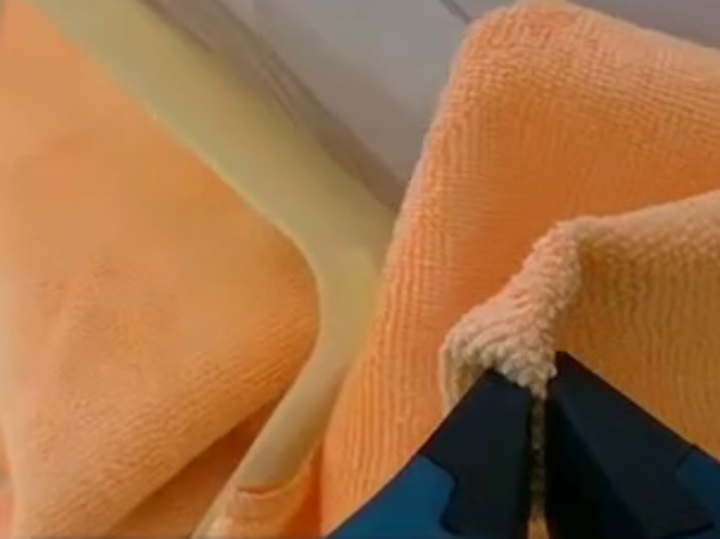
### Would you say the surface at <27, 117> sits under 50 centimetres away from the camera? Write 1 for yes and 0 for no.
1

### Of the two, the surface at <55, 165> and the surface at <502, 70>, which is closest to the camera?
the surface at <502, 70>

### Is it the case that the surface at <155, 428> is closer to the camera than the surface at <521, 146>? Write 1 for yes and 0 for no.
0

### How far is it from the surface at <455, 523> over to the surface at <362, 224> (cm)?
approximately 13.6 centimetres

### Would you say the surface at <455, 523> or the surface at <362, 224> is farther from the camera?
the surface at <362, 224>

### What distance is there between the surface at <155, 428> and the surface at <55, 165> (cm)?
approximately 9.4 centimetres

